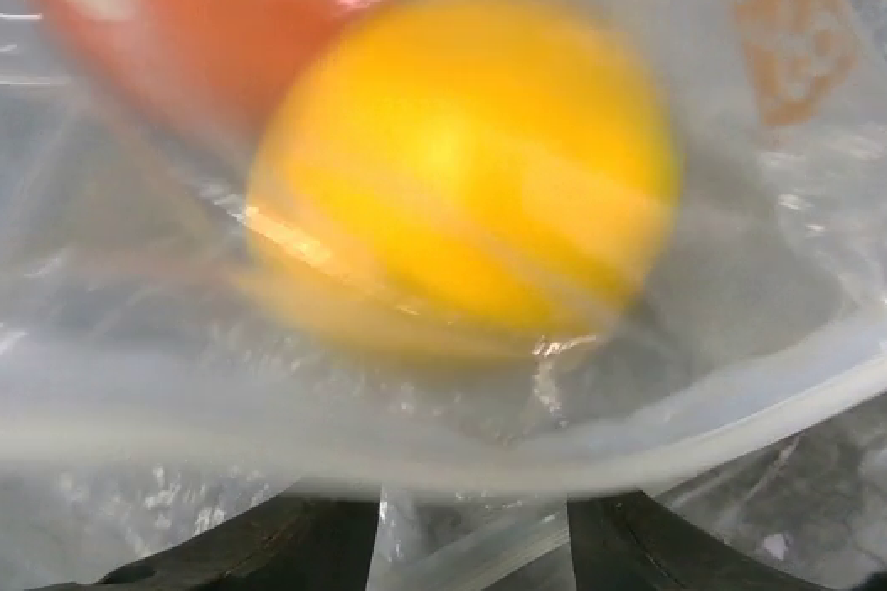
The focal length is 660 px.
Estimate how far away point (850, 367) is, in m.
0.139
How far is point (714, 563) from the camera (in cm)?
8.2
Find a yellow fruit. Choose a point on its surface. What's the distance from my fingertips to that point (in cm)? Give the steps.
Where the fingertips would meet: pixel (470, 461), depth ~ 14.9 cm
Yellow fruit: pixel (465, 175), depth ~ 13.5 cm
Forward = object depth - fingertip depth = 13.5 - 14.9 = -1.4 cm
Right of the fingertips ~ -0.1 cm
Down from the fingertips ~ -6.0 cm
Straight-line distance = sqrt(forward**2 + right**2 + down**2) = sqrt((-1.4)**2 + (-0.1)**2 + (-6.0)**2) = 6.2 cm
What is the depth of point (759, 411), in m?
0.143
